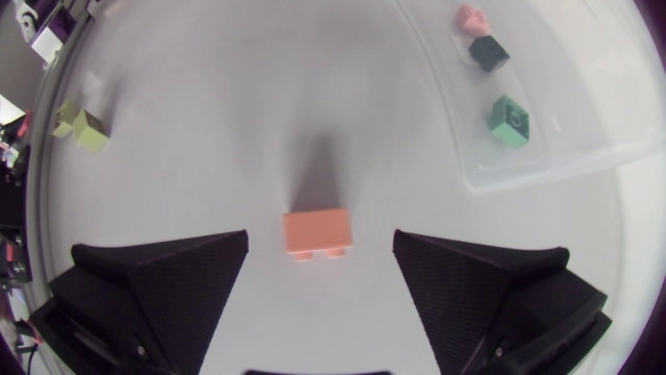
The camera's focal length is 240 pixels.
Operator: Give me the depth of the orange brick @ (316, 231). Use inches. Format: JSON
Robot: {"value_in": 4.3}
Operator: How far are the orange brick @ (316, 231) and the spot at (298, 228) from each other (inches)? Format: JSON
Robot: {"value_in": 0.4}
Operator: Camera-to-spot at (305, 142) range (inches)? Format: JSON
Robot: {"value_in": 6.0}
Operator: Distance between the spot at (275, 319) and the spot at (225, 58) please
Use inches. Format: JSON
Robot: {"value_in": 7.8}
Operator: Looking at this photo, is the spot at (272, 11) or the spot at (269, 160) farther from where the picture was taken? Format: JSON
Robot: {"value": "spot at (272, 11)"}
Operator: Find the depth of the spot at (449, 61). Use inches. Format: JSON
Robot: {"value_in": 7.0}
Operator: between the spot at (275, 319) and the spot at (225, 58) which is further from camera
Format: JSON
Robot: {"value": "spot at (225, 58)"}
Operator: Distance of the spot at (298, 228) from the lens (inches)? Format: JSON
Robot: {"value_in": 4.3}
